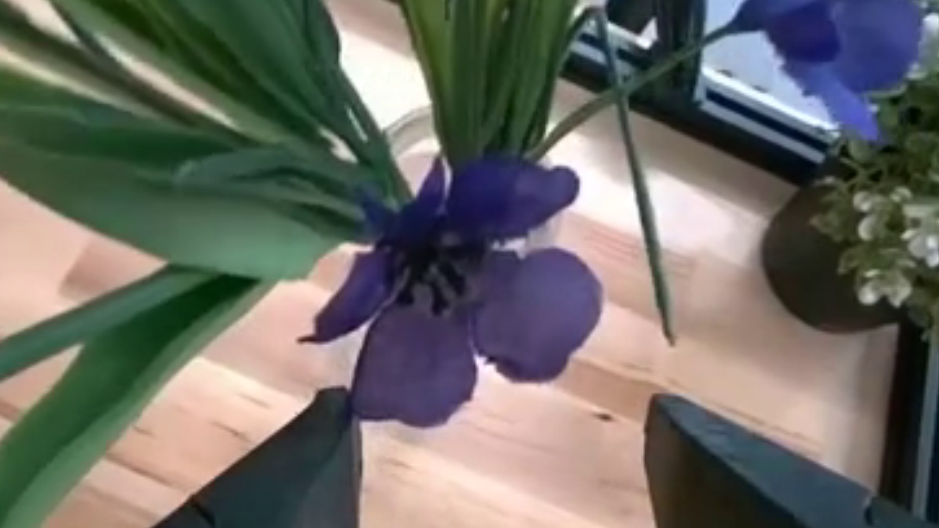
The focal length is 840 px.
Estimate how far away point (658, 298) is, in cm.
35.2
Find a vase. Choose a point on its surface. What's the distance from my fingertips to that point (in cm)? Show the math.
Where the fingertips would meet: pixel (519, 424), depth: about 10.9 cm
Vase: pixel (816, 291), depth: about 35.1 cm
Ahead = object depth - fingertip depth = 35.1 - 10.9 = 24.2 cm
Right of the fingertips: about 14.9 cm
Down from the fingertips: about -1.4 cm
Total distance = sqrt(ahead^2 + right^2 + down^2) = sqrt(24.2^2 + 14.9^2 + (-1.4)^2) = 28.5 cm
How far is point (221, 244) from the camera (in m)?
0.12
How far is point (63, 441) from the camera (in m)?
0.12
